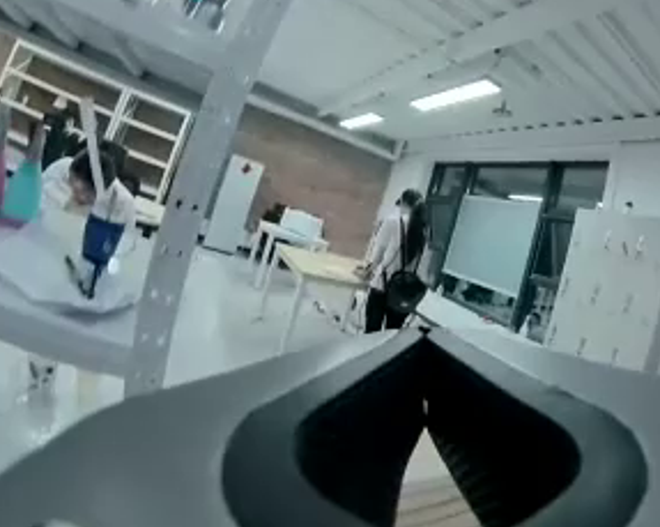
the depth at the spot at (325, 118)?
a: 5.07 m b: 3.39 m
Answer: a
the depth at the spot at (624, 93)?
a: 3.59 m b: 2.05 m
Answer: b
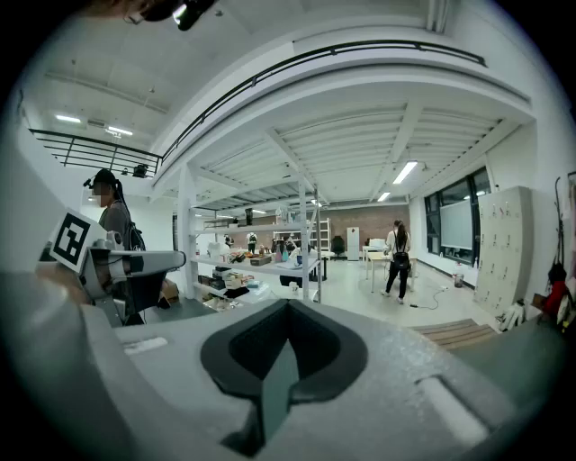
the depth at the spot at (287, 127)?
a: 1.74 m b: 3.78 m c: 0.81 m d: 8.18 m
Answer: a
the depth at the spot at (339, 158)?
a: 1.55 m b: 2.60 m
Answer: b
